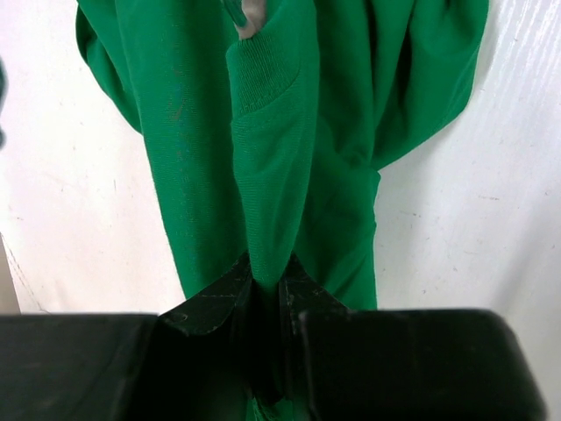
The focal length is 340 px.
What depth does the camera see pixel (278, 173) at? A rough figure will do.
=> 11 centimeters
Pixel (379, 273) and pixel (373, 389): which one is nearer to the camera?
=> pixel (373, 389)
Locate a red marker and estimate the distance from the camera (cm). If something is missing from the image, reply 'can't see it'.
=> can't see it
